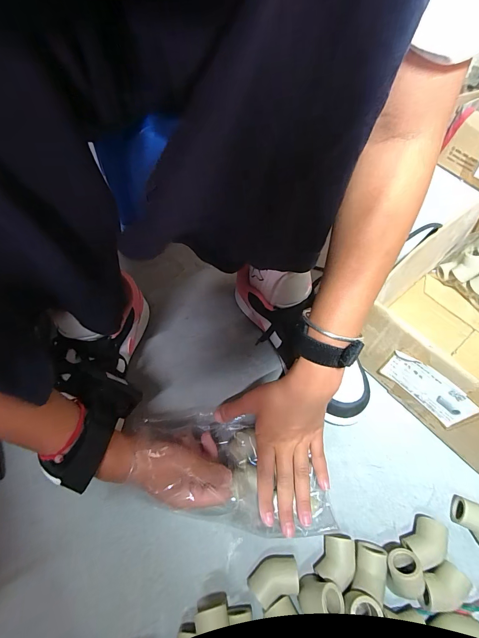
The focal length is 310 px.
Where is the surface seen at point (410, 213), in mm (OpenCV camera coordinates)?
(137, -84, 248)

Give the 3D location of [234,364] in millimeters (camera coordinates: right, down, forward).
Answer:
(-7, 65, 437)

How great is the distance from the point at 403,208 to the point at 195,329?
1.020ft

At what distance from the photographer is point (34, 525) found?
1.092ft

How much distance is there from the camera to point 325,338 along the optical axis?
271mm

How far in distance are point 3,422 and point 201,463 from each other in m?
0.17

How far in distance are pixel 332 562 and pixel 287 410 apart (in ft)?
0.50

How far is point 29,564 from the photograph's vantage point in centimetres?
31.4

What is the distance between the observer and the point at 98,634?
28.3cm

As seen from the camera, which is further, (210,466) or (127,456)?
(210,466)

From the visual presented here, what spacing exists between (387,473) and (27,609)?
0.39m

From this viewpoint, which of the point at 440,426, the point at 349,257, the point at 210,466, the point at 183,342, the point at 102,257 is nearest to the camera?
the point at 349,257

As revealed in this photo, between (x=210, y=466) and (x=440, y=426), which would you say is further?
(x=440, y=426)

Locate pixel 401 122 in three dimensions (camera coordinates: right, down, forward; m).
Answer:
(0.112, -0.137, 0.216)

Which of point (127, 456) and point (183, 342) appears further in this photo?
point (183, 342)

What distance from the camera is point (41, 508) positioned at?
0.34 meters

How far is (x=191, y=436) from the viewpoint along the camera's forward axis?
343mm

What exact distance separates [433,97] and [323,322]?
17.1 cm

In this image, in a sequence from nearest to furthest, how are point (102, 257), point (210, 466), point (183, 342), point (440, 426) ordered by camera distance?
point (102, 257), point (210, 466), point (440, 426), point (183, 342)

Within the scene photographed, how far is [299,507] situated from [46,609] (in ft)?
0.85

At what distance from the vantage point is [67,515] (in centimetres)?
33.6

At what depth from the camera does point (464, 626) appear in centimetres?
27.6

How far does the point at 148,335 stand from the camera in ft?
1.48
